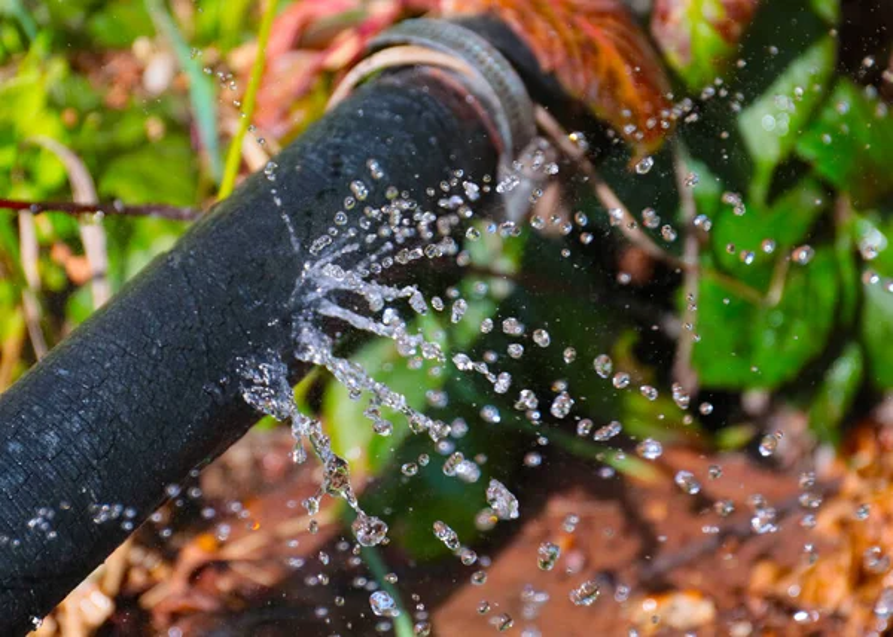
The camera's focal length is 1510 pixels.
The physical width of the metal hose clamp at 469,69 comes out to 3.0 cm.
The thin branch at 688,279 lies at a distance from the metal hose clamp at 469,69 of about 6.2 cm.
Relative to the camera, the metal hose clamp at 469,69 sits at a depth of 25.3 cm.
